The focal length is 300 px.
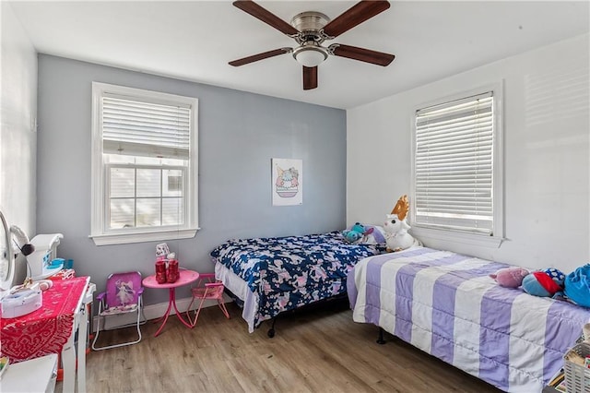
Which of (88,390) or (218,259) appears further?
(218,259)

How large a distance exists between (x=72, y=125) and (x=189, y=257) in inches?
66.9

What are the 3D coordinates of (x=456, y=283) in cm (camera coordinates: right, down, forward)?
(115, 62, 215)

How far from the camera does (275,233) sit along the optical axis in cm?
397

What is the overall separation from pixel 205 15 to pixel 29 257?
2033 millimetres

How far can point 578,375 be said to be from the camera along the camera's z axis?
1.09 m

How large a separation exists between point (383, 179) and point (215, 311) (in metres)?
2.61

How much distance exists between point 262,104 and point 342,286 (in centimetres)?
239

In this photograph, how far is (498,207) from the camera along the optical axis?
2.85m

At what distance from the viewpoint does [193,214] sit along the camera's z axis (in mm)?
3381

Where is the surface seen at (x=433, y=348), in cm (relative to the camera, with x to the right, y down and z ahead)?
(101, 110, 220)

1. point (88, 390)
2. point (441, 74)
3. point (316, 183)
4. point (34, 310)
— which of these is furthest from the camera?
point (316, 183)

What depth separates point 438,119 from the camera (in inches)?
132

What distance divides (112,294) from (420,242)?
3.30 meters

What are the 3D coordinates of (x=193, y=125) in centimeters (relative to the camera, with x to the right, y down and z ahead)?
(-114, -79, 339)

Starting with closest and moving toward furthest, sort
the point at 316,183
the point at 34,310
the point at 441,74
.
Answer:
the point at 34,310
the point at 441,74
the point at 316,183

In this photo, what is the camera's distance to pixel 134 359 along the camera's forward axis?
2.42 meters

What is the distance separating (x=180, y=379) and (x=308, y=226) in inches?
98.1

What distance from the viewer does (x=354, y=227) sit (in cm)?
386

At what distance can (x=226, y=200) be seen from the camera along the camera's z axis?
142 inches

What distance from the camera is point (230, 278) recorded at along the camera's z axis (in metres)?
3.06

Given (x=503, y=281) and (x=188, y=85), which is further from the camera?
(x=188, y=85)

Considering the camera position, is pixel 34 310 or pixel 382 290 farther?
pixel 382 290
